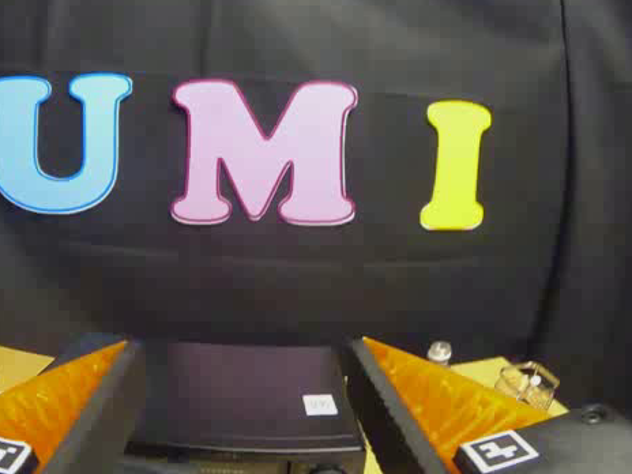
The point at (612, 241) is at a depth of 925 mm.
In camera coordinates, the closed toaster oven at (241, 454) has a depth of 322 mm.
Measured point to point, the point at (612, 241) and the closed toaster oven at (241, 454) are 1001 mm apart.
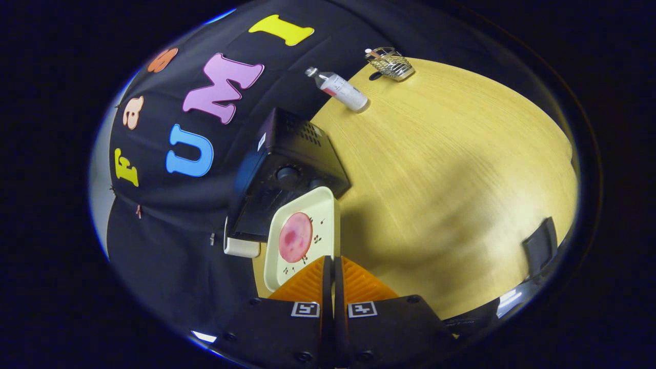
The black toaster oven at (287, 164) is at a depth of 257 mm.
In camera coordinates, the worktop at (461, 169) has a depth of 197 mm.
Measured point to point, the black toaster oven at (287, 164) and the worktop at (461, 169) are 273 mm apart.
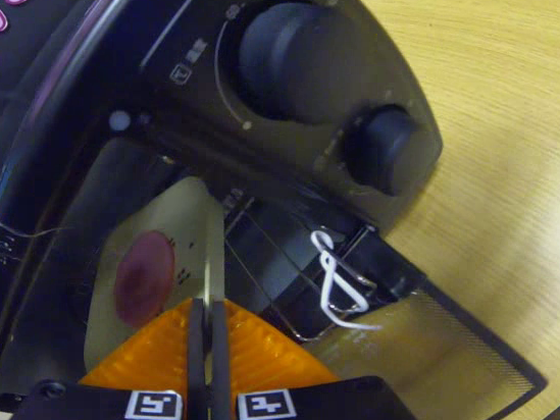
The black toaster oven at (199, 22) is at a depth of 64 mm.
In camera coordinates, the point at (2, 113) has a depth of 424 mm.
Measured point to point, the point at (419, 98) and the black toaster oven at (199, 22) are 108 mm apart.
